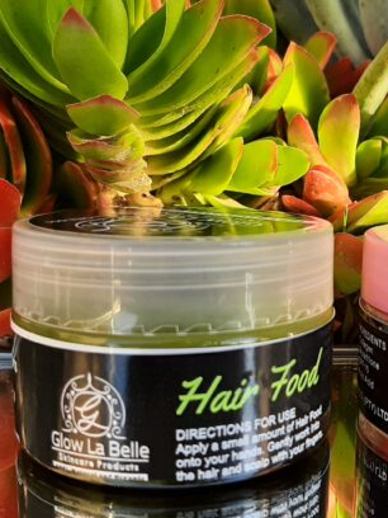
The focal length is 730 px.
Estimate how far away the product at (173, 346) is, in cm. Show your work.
Endpoints: (13, 342), (333, 342)
Physical size ≈ 7.5 cm
Apparent size = 333 − 13 = 320 px
Depth = focal length × physical size ÷ apparent size = 730 × 7.5 ÷ 320 = 17.1 cm
